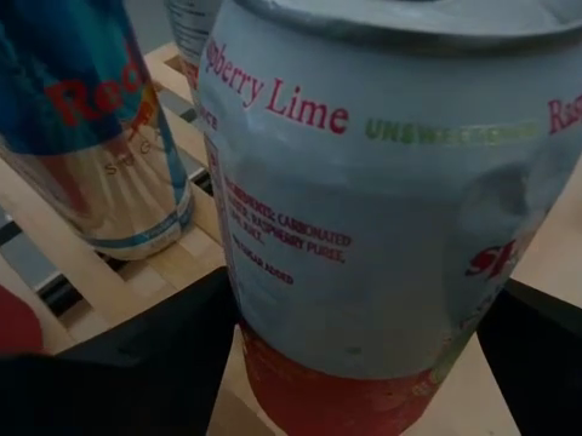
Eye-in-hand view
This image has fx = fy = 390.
What's the camera depth reading for the raspberry-lime can at pixel [399, 218] (metres)?
Answer:
0.050 metres.
Camera distance of the shelf at pixel [49, 228] (metres)?
Answer:
0.184 metres.
Estimate the distance from the camera to point [80, 207]. Answer in metres.
Answer:
0.142 metres.
Judging by depth only, is point [102, 303] nearer to the viewer than point [60, 59]?
Answer:
Nope.
